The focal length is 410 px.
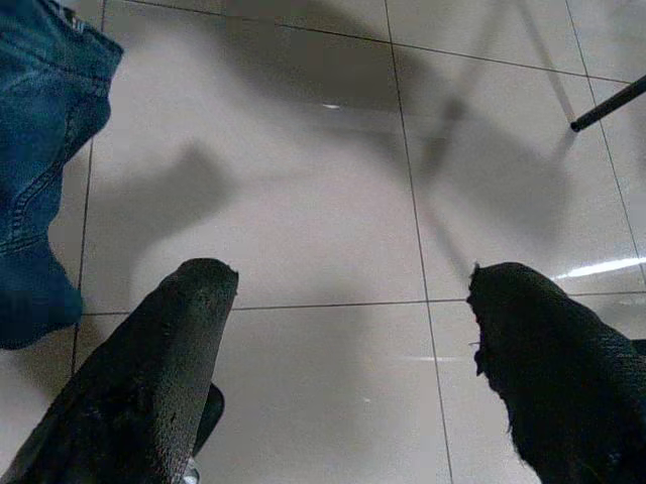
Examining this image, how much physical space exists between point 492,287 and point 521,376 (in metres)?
0.023

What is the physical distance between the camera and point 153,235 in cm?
64.2

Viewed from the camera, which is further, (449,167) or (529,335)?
(449,167)

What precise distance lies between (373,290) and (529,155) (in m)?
0.512

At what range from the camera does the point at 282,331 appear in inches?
25.59

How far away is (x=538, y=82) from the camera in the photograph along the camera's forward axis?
96.5 centimetres

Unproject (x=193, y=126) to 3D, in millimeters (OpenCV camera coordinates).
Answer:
(-228, -193, 714)

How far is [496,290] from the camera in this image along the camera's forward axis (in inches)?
3.62

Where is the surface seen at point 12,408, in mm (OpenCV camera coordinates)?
(-413, 234, 532)

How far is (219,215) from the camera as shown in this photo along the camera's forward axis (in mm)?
680

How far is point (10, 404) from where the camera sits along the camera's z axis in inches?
21.00

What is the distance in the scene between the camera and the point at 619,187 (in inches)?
37.16

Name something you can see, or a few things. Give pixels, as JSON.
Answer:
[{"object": "jeans", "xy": [45, 150]}]

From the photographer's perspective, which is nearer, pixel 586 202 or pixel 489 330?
pixel 489 330

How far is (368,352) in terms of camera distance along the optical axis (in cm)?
67.5

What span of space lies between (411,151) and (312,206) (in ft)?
0.839

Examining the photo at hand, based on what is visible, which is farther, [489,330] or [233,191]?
[233,191]

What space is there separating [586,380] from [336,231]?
26.28 inches
